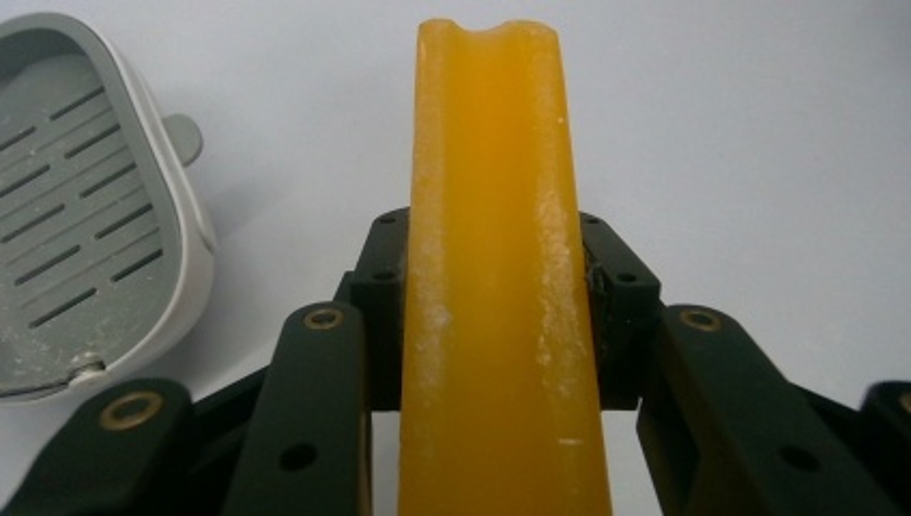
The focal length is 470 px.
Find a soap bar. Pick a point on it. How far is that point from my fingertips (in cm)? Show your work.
Where the fingertips would meet: at (476, 238), depth ≈ 10.8 cm
Soap bar: at (501, 456), depth ≈ 7.1 cm
Ahead = object depth - fingertip depth = 7.1 - 10.8 = -3.7 cm
Right of the fingertips ≈ 0.2 cm
Down from the fingertips ≈ 3.5 cm
Total distance = √(ahead² + right² + down²) = √((-3.7)² + 0.2² + 3.5²) = 5.1 cm
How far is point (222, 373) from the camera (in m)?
0.18
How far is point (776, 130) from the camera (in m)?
0.25
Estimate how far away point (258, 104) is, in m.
0.21
